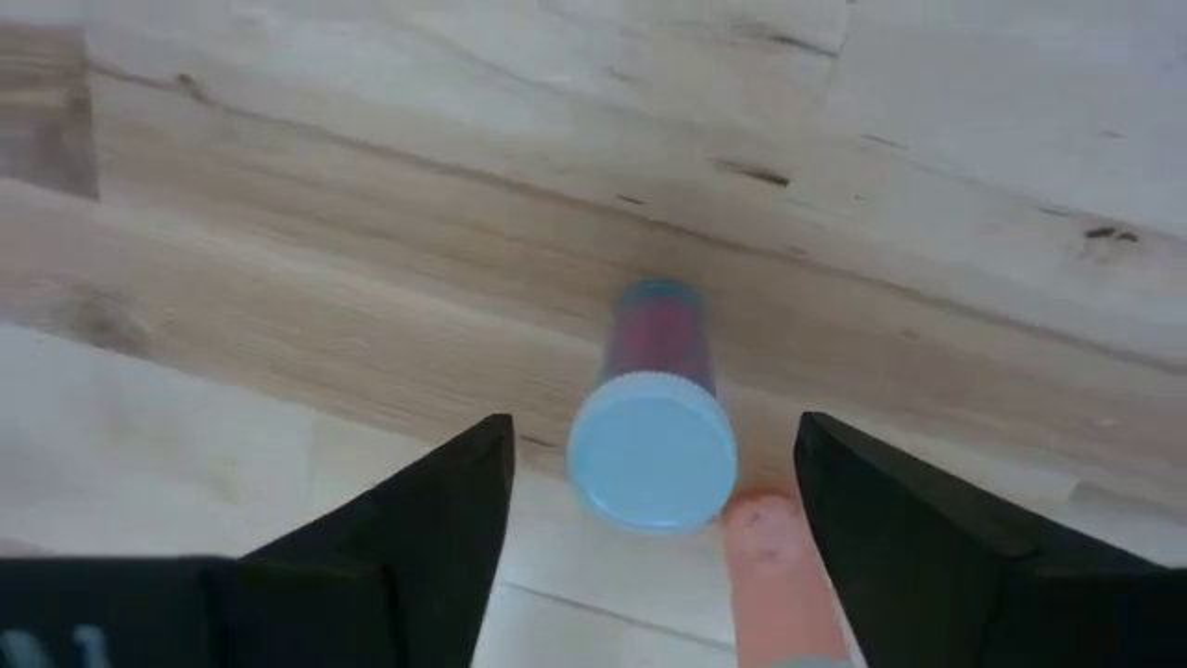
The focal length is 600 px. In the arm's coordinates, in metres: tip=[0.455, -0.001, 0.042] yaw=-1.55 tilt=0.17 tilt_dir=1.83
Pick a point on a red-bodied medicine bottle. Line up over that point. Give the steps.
Red-bodied medicine bottle: at (651, 412)
Spot straight below the gripper: (646, 438)
Offset right in the picture ≈ 0.001 m
Offset up in the picture ≈ 0.011 m
Picture right, in the arm's axes = (cos(yaw), sin(yaw)) = (cos(-1.55), sin(-1.55)) = (0.021, -1.000)
Picture up, in the arm's axes = (-sin(yaw), cos(yaw)) = (1.000, 0.021)
Move = offset right × picture right + offset up × picture up = 0.001 × (0.021, -1.000) + 0.011 × (1.000, 0.021) = (0.011, -0.001) m
New position = tip + move = (0.455, -0.001) + (0.011, -0.001) = (0.466, -0.002) m
Length of the move = √(0.011² + (-0.001)²) = 0.011 m
Lined up before moving (within 0.02 m)? 0.011 < 0.02, so yes
